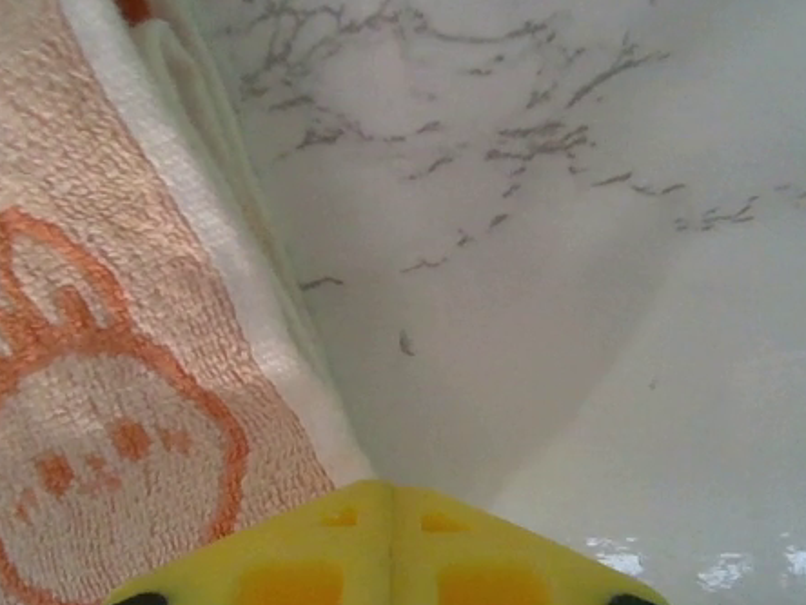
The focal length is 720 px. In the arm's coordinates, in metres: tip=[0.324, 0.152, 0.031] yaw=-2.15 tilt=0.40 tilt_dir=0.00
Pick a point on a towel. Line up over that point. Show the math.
Towel: pixel (69, 386)
Spot straight below the gripper: (422, 458)
Gap right in the picture ≈ -0.055 m
Gap up in the picture ≈ 0.012 m
Picture right, in the arm's axes = (cos(yaw), sin(yaw)) = (cos(-2.15), sin(-2.15)) = (-0.547, -0.837)
Picture up, in the arm's axes = (-sin(yaw), cos(yaw)) = (0.837, -0.547)
Move = gap right × picture right + gap up × picture up = -0.055 × (-0.547, -0.837) + 0.012 × (0.837, -0.547) = (0.040, 0.039) m
New position = tip + move = (0.324, 0.152) + (0.040, 0.039) = (0.364, 0.191) m
Distance to move = √(0.040² + 0.039²) = 0.056 m
Lined up before moving (within 0.02 m)? 0.056 ≥ 0.02, so no
